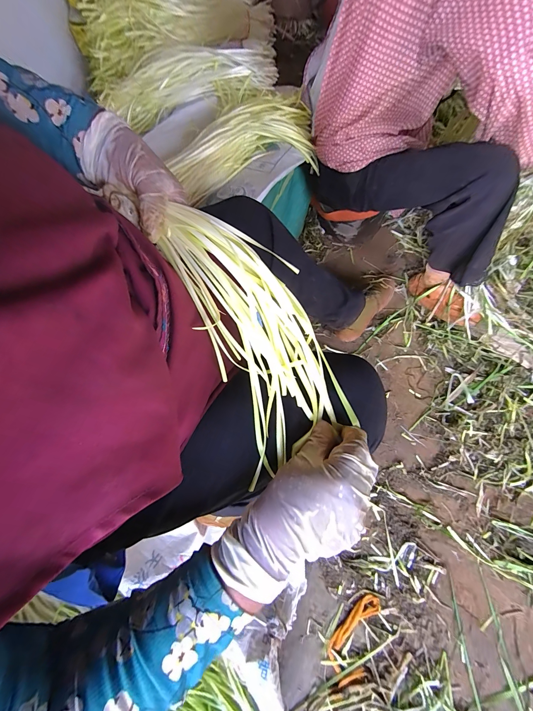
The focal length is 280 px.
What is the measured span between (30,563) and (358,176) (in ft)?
2.52

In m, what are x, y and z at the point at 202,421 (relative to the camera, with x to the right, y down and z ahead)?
(-0.071, 0.073, 0.304)

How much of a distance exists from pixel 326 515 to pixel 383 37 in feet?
2.55

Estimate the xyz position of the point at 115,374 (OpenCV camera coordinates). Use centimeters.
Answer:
(-9.6, 1.2, 17.7)

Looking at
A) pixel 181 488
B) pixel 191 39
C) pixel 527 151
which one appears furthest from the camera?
pixel 191 39

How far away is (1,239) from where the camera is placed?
0.481ft

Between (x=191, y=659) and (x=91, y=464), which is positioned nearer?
(x=91, y=464)

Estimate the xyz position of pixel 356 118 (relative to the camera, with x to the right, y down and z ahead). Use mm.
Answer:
(186, -492, 576)

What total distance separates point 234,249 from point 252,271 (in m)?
0.03

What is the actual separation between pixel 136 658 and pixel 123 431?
166mm

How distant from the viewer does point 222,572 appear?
0.688 feet

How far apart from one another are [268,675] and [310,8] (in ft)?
7.97

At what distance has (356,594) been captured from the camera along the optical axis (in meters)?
0.56

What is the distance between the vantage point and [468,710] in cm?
49.2

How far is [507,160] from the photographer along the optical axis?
0.46 metres

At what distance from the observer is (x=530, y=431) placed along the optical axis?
67.6 centimetres

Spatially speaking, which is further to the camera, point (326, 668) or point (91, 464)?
point (326, 668)

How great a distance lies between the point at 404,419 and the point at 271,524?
1.919 ft

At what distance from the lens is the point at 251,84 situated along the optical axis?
728mm

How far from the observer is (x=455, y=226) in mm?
550

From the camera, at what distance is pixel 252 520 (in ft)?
0.75

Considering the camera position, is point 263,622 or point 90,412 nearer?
point 90,412

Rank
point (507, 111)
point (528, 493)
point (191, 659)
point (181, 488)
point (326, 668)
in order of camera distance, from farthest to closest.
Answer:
point (528, 493) > point (326, 668) > point (507, 111) > point (181, 488) > point (191, 659)
